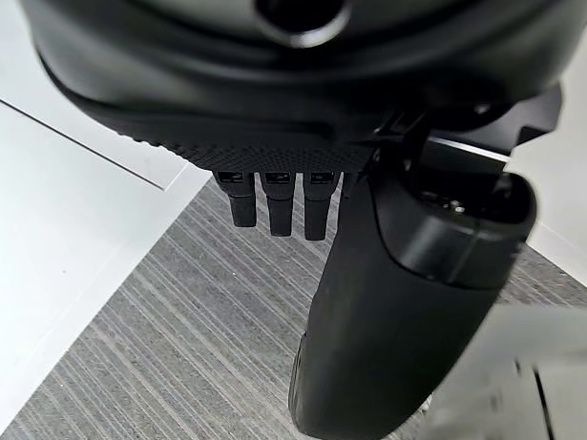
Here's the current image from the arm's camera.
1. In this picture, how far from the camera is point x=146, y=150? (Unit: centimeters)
It's roughly 49.6 cm from the lens.
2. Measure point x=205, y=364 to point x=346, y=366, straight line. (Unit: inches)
That's roughly 25.2 in.
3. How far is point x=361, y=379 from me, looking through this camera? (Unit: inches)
Estimated at 3.3 in.
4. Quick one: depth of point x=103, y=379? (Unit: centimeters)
Maybe 66.6 cm.
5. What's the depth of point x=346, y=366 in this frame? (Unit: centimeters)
Roughly 8.3 cm from the viewpoint.
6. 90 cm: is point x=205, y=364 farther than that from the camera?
No
